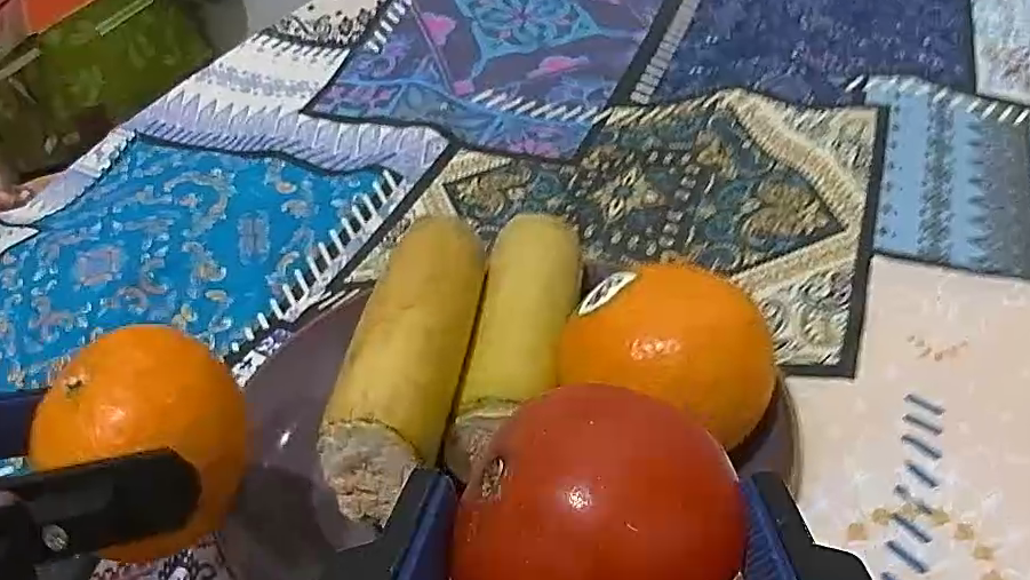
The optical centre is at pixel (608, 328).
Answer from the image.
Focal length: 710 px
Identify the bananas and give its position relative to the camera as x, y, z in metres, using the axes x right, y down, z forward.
(-0.050, 0.009, 0.196)
